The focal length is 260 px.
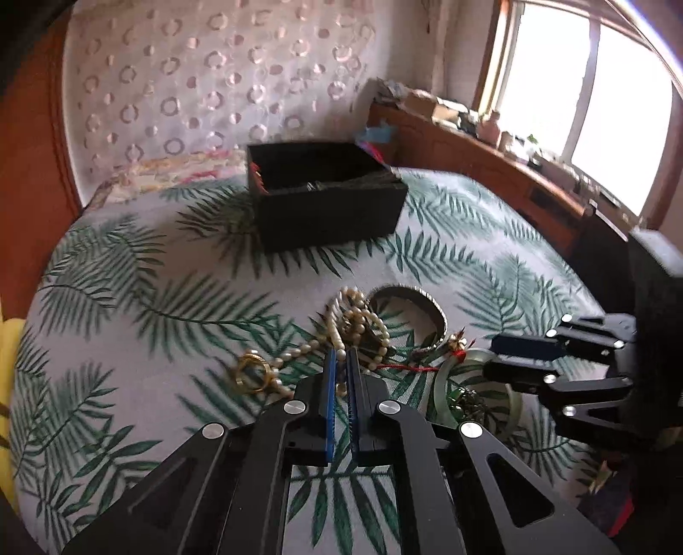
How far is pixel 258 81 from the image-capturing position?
1.365 m

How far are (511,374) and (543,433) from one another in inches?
2.52

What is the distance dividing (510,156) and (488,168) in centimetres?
16.1

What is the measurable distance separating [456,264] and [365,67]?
86.20 inches

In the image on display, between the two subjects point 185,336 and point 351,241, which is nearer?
point 185,336

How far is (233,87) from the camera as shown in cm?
131.8

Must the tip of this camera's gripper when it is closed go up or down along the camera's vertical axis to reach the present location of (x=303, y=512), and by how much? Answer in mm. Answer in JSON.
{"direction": "down", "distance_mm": 72}

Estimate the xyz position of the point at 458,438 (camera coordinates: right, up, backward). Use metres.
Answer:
(0.033, -0.042, -0.061)

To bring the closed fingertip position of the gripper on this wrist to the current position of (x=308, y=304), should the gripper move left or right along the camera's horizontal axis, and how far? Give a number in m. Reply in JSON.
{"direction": "left", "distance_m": 0.022}

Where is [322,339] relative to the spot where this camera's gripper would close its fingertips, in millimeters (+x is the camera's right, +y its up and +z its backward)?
(-12, 4, -31)

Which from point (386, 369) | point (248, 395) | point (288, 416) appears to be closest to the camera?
point (288, 416)

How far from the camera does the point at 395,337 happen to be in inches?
6.76

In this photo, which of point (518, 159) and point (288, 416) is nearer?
point (288, 416)

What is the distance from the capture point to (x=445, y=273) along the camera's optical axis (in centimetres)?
22.5

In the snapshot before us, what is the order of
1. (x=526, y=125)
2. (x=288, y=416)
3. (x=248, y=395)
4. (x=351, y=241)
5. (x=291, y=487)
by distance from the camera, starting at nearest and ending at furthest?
(x=288, y=416) < (x=291, y=487) < (x=248, y=395) < (x=351, y=241) < (x=526, y=125)

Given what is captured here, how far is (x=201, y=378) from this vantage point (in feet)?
0.429

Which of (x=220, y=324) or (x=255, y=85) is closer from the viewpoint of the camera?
(x=220, y=324)

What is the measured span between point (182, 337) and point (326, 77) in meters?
2.140

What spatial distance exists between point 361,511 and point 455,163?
1665 mm

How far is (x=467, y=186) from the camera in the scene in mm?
402

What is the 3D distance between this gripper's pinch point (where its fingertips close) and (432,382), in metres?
0.066

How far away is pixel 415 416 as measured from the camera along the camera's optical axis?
7.3cm

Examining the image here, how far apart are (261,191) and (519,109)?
6.882ft

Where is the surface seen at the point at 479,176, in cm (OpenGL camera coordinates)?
(77.3, 63.7, -122.1)

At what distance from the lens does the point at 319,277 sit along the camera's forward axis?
7.85 inches

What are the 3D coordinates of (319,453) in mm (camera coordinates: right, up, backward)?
(-6, -46, -63)

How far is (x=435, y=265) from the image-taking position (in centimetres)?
23.0
